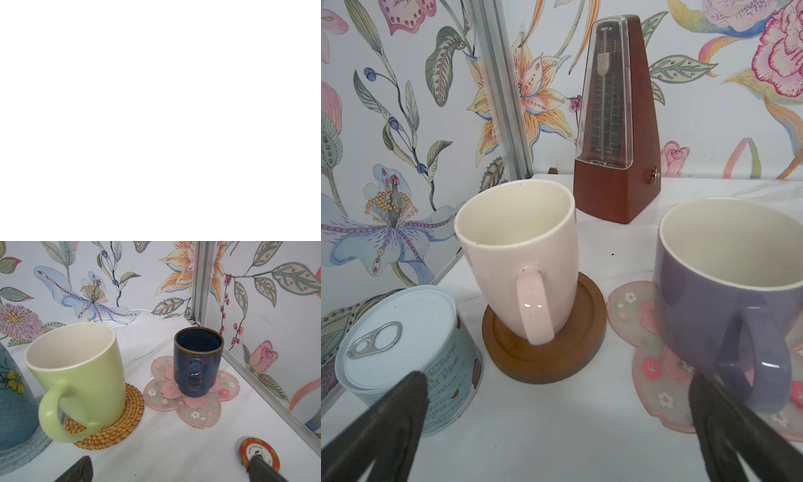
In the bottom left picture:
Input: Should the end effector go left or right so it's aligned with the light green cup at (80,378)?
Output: left
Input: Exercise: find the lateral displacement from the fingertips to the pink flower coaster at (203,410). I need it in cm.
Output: 5.2 right
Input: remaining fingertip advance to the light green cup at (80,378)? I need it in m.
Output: 0.058
